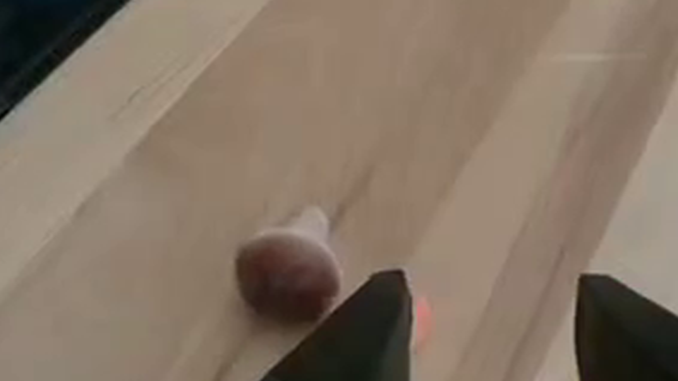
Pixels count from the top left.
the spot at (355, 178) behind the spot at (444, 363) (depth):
33 millimetres
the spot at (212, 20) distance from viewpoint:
276 millimetres
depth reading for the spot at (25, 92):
260 millimetres
